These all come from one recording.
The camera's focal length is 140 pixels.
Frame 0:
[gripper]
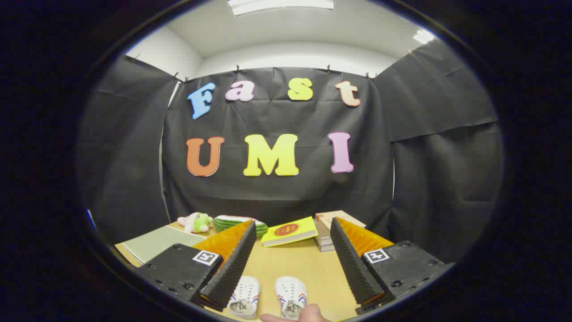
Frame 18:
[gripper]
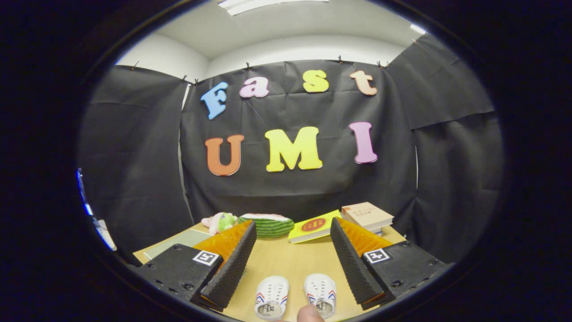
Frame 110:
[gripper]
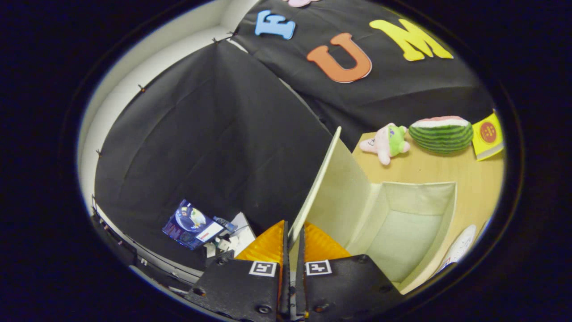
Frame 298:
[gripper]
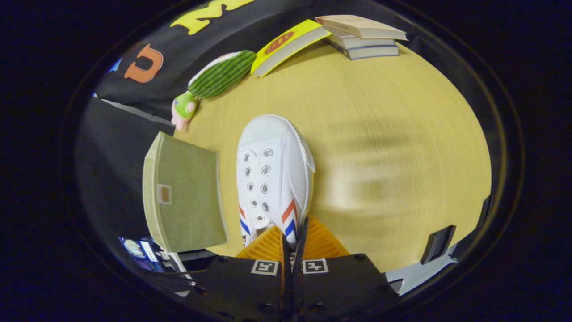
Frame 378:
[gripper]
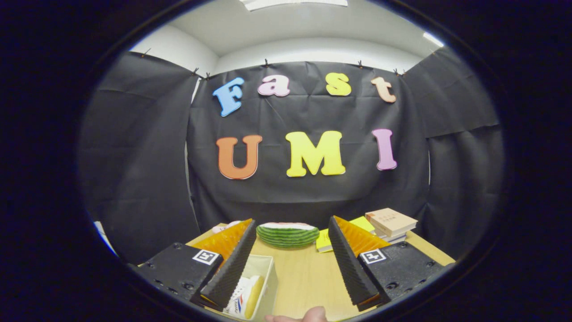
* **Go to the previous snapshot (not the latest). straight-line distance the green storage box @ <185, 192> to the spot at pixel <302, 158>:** 26.0 cm
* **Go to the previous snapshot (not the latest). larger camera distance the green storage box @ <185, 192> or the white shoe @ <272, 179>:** the green storage box
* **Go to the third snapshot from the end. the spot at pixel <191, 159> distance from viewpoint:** 74.6 cm
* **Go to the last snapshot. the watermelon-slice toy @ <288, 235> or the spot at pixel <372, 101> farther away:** the spot at pixel <372, 101>
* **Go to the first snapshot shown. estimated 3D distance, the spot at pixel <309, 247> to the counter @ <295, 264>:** 15.1 cm
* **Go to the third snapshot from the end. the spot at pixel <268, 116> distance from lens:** 81.3 cm
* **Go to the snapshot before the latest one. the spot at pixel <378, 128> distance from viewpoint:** 20.2 cm
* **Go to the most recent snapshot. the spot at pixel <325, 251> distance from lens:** 50.7 cm
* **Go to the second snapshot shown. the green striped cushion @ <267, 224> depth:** 60.4 cm
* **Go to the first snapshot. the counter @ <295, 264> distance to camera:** 42.8 cm
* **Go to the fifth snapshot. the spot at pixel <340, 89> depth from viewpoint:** 82.7 cm
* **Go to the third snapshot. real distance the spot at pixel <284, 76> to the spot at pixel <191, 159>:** 84.5 cm
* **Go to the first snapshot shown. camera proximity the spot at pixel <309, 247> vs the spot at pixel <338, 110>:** the spot at pixel <309, 247>
